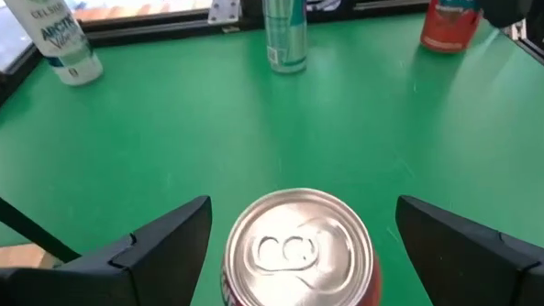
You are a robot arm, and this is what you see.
the spot at pixel [523, 80] distance from viewpoint (cm):
36.9
the spot at pixel [106, 41] distance from lens (cm):
50.2
the spot at pixel [61, 100] or the spot at pixel [542, 86] farther away:
spot at pixel [61, 100]
the spot at pixel [8, 123] depth from viewpoint (cm):
38.8
the spot at pixel [381, 70] depth value (cm):
41.4
the spot at pixel [433, 231] observed depth (cm):
8.4
